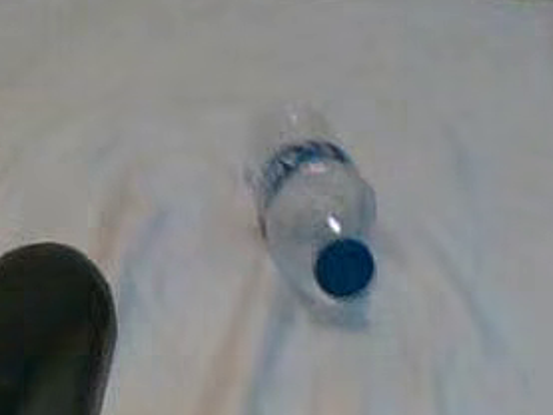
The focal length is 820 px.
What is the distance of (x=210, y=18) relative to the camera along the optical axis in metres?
0.864

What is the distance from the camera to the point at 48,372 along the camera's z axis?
79 mm

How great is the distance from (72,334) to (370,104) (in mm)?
605

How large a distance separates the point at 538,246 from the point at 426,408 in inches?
6.92

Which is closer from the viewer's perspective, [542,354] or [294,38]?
[542,354]

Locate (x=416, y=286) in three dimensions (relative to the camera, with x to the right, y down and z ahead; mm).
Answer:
(76, 44, 444)

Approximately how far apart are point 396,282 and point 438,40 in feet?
1.530

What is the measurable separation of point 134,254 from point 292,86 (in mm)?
296

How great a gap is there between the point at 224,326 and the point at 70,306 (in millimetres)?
311

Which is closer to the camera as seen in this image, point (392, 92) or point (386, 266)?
point (386, 266)

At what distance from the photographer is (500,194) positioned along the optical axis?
55.5 cm

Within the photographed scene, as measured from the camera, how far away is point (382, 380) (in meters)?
0.373

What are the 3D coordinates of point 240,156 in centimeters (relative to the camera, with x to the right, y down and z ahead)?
(-2.5, -3.4, 57.1)

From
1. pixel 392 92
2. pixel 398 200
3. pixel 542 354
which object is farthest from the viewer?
pixel 392 92

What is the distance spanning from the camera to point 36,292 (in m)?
0.092

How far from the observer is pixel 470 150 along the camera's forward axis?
61.6 cm

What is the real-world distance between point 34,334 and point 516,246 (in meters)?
0.443

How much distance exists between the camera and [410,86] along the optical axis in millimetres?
725

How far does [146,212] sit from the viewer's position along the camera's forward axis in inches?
19.39

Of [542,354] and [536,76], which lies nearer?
[542,354]

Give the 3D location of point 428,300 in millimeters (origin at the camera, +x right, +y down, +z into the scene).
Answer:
(81, 51, 433)

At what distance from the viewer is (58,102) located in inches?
24.87

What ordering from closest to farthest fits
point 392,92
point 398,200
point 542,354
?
point 542,354 → point 398,200 → point 392,92
